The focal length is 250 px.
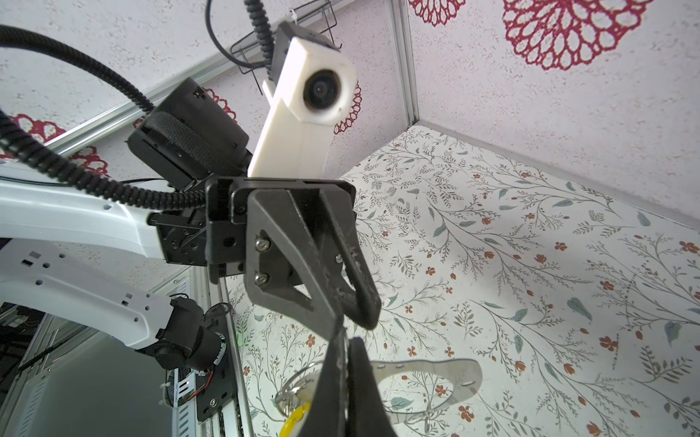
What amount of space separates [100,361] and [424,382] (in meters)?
0.730

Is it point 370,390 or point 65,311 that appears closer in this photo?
point 370,390

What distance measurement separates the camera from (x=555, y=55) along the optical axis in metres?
0.434

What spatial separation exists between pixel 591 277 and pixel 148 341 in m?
0.664

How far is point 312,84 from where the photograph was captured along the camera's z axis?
0.432ft

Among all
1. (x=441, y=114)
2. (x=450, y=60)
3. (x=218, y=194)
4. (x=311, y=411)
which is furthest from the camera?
(x=441, y=114)

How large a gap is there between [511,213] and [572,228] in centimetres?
9.1

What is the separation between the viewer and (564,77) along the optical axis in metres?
0.439

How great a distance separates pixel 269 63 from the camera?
0.455 feet

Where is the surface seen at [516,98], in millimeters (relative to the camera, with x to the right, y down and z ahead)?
(365, -232, 531)

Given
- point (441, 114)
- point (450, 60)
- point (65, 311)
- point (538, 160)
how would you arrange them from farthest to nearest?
1. point (441, 114)
2. point (450, 60)
3. point (538, 160)
4. point (65, 311)

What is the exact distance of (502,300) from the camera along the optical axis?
15.08 inches

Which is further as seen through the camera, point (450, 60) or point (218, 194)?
point (450, 60)

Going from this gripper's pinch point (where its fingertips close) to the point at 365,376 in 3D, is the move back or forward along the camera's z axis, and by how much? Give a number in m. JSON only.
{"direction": "back", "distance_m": 0.022}

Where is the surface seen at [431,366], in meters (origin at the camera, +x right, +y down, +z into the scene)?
(0.122, 0.211, 0.357)

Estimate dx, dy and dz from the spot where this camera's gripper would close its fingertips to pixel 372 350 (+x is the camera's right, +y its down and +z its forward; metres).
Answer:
(0.040, 0.160, 0.303)

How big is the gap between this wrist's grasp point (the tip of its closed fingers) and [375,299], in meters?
0.026

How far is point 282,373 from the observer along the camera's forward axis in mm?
420

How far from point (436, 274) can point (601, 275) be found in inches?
9.10

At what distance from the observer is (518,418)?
29.6cm

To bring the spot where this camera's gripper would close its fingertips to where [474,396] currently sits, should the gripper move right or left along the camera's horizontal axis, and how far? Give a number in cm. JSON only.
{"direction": "right", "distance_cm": 16.8}

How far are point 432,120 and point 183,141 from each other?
0.753 meters

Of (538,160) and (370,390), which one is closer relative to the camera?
(370,390)

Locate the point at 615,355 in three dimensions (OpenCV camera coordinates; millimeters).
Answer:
(333, 167, 303)

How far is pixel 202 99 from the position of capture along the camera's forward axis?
0.192m

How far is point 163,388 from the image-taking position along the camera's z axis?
47.3 cm

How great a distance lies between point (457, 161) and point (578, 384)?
453 mm
